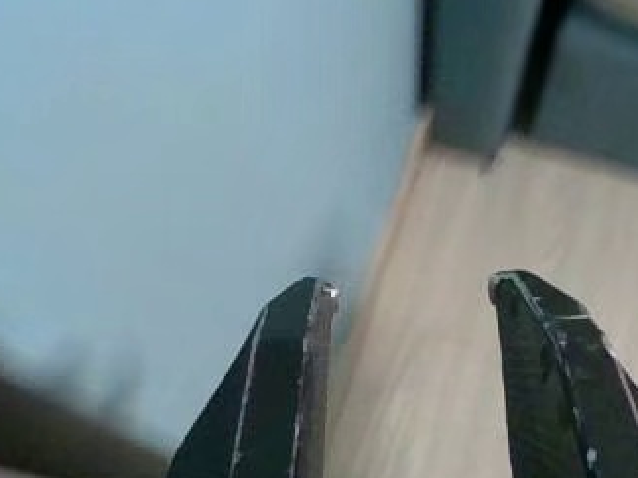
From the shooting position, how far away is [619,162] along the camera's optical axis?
81.5 cm

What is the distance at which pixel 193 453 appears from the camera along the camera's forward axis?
7.6cm

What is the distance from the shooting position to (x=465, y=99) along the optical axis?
0.76m

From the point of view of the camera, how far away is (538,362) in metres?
0.09

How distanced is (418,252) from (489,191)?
0.10m

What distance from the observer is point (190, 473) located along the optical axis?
0.244ft

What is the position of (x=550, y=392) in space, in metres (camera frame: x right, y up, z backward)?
(0.024, -0.016, -0.083)

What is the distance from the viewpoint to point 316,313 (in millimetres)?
98

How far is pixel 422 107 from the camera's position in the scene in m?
0.80

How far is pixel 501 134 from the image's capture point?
810 millimetres

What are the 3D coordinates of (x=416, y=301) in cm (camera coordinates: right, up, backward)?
(10.1, -6.5, -83.0)

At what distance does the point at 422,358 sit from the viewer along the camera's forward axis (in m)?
0.81

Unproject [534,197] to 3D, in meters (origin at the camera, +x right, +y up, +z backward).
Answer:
(0.232, 0.044, -0.853)
